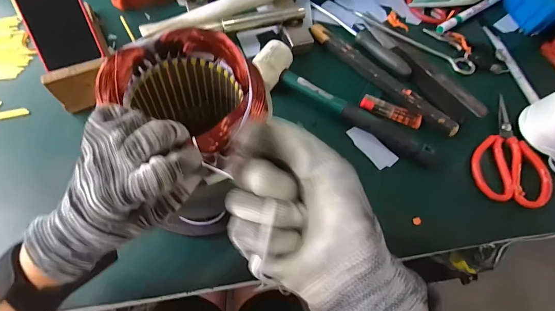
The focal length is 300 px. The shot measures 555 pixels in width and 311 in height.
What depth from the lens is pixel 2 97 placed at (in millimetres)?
412

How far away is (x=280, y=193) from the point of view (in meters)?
0.183

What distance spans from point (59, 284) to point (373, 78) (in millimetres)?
447

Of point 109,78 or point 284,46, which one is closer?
point 109,78

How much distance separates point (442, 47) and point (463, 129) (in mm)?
157

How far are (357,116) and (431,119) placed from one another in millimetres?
102

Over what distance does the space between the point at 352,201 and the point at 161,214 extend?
0.457 ft

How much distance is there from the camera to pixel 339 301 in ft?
0.567

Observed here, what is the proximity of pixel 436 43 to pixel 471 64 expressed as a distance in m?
0.063

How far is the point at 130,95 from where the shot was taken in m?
0.267

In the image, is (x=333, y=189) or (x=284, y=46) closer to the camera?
(x=333, y=189)

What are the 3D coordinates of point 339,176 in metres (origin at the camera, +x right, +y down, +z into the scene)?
(0.034, 0.012, 0.169)

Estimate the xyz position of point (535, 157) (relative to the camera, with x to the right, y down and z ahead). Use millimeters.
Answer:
(334, 2, 419)

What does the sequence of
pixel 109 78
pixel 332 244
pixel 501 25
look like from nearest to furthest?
pixel 332 244 → pixel 109 78 → pixel 501 25

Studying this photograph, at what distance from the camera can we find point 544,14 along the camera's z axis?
508 millimetres

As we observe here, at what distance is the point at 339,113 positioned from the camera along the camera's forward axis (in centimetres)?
42.3

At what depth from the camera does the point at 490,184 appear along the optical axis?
1.364 feet

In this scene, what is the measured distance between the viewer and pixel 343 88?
458 mm

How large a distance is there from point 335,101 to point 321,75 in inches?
2.71

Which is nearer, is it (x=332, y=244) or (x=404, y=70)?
(x=332, y=244)

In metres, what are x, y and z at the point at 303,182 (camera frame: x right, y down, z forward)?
(0.014, 0.016, 0.174)

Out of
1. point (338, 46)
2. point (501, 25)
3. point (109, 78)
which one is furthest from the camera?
point (501, 25)

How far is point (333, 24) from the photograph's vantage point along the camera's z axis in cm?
52.9
